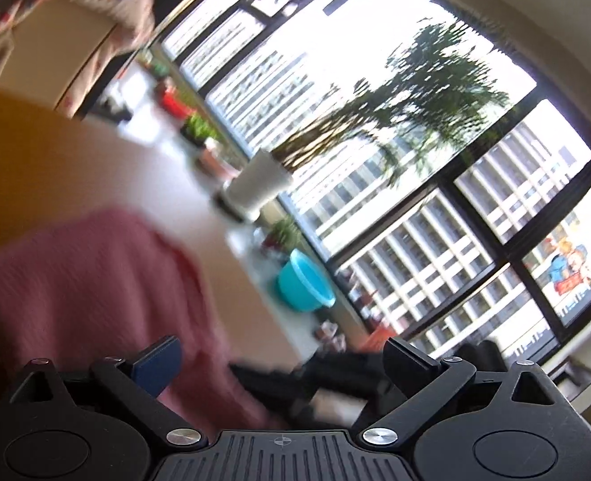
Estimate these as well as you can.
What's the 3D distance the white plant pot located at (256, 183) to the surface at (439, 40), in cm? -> Around 153.3 centimeters.
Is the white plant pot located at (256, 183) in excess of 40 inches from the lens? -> Yes.
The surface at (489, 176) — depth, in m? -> 1.842 meters.
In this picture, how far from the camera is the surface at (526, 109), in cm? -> Around 170.6 centimeters.
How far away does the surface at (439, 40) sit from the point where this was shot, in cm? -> Looks like 173.0 centimeters.
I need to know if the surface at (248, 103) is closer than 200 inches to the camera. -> Yes.
